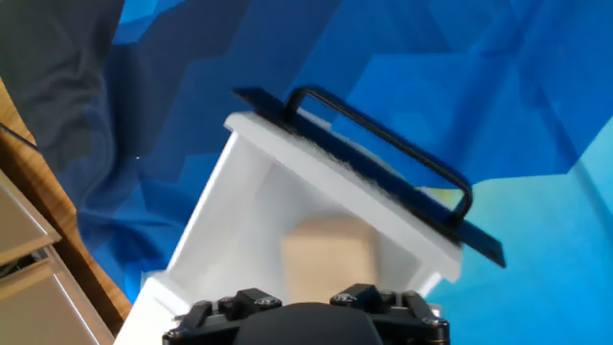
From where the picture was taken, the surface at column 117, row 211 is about fifty-six centimetres away.
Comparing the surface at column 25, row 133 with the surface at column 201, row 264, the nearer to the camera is the surface at column 201, row 264.
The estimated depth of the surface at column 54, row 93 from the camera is fifty-seven centimetres.
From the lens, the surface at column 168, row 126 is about fifty-three centimetres away.
